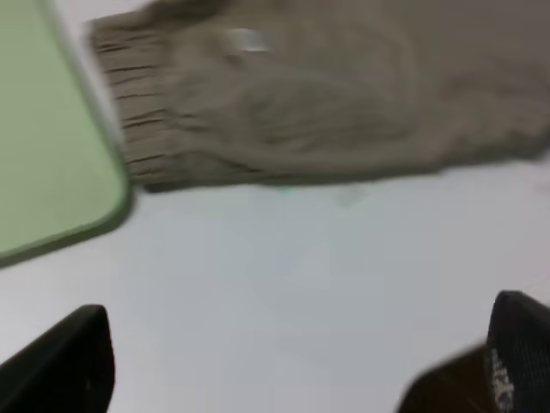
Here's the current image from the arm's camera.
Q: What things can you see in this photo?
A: There is a grey-brown piece of clothing, a flat green object with a rounded corner, a dark brown object partly in view, a white surface and two black gripper fingers.
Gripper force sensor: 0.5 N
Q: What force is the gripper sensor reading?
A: It reads 0.5 N.
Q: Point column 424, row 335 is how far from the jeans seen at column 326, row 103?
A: 7.2 inches
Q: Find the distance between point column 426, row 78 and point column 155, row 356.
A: 11.3 inches
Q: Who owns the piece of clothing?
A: I can't tell who owns it from a photo.
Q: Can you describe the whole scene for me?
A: The view looks down on a white surface, and the picture is rather blurry. A grey-brown garment with a gathered band lies along the top, and a flat pale green object sits at the left. Black gripper fingers show in the lower corners, with part of something dark brown near the right one.
